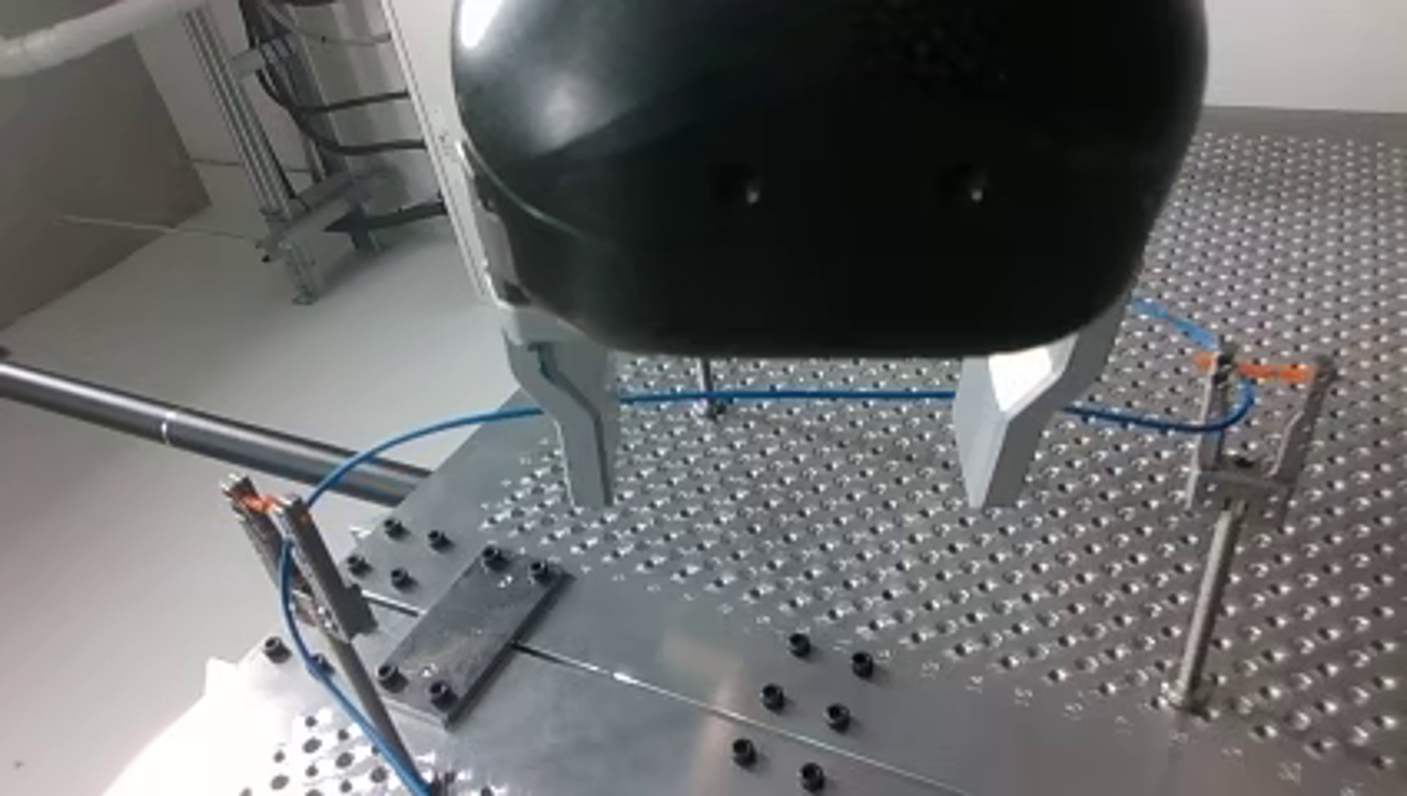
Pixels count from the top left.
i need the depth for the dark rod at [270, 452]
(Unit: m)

around 0.687 m

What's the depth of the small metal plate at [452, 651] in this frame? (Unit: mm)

around 479 mm

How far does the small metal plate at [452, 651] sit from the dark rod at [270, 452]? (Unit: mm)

around 287 mm

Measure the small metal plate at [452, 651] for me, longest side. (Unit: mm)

around 96 mm

